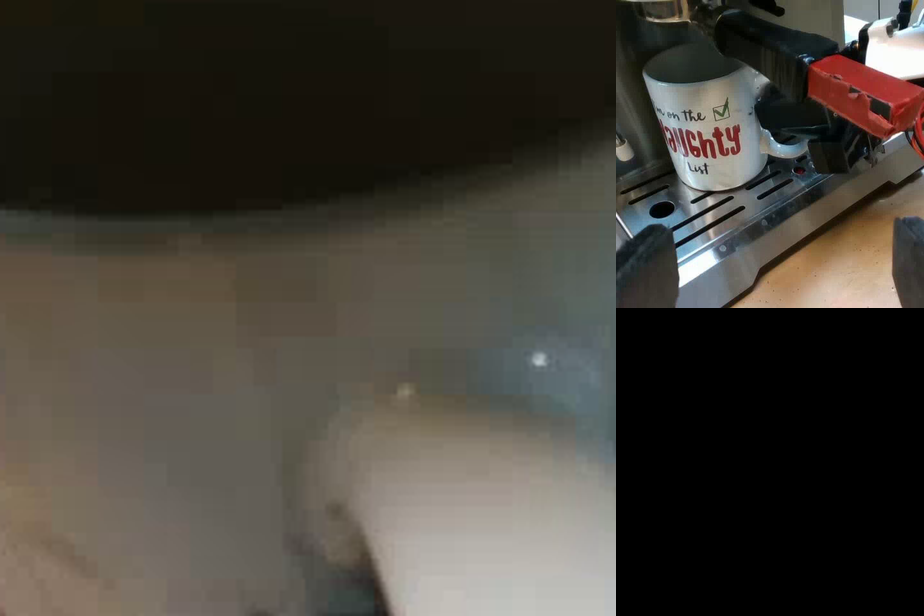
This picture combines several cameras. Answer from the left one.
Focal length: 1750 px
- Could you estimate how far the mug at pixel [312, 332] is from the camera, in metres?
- roughly 0.108 m
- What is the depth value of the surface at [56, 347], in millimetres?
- roughly 115 mm
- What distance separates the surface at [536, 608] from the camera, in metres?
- roughly 0.091 m
